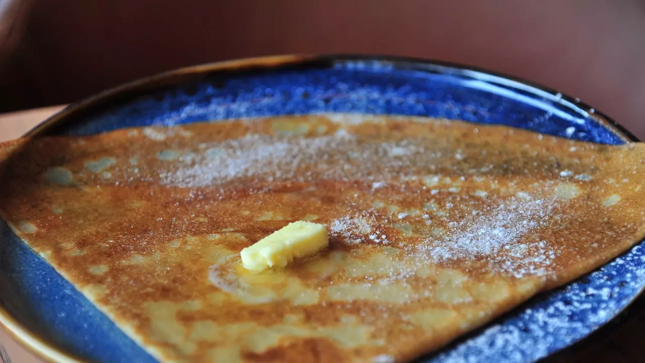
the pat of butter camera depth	307mm.
